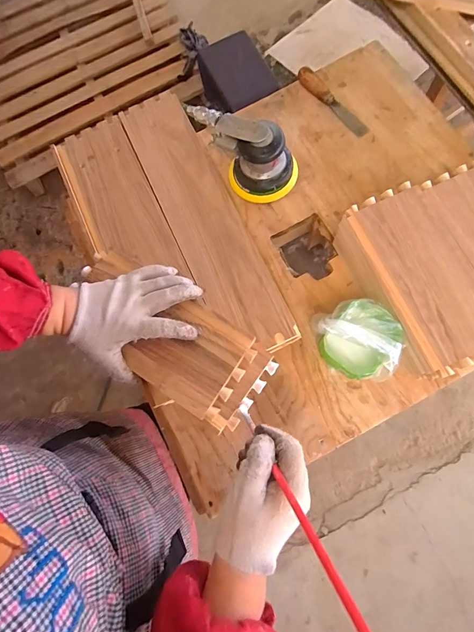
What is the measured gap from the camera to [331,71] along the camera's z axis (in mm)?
633

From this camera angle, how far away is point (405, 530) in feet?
3.841

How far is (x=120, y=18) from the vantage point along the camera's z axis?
5.483 ft

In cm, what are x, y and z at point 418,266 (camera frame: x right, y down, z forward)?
(23.7, -6.5, 44.0)

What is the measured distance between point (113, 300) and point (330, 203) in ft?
1.277

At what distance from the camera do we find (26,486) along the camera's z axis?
27.5cm

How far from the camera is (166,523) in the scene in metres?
0.580

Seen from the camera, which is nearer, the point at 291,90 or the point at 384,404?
the point at 384,404

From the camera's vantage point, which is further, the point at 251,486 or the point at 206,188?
the point at 206,188

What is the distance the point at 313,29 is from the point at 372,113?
1.470 metres

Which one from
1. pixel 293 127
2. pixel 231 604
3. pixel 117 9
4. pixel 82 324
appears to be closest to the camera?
pixel 231 604

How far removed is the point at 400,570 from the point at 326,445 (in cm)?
104.3

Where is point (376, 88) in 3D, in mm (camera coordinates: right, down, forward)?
(256, -416, 616)

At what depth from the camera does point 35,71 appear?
5.419 feet

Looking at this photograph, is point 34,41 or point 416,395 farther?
point 34,41

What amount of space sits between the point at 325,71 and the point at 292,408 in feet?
2.032

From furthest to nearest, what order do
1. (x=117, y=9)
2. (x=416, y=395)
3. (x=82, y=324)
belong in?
(x=117, y=9) → (x=416, y=395) → (x=82, y=324)

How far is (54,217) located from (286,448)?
1.670 m

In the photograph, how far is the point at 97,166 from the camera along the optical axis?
537 millimetres

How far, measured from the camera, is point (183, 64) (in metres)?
1.558

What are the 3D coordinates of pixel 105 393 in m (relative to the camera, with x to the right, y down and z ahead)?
(-0.508, 0.301, 1.342)

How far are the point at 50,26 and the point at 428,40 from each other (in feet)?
6.413

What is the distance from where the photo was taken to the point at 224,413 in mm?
410
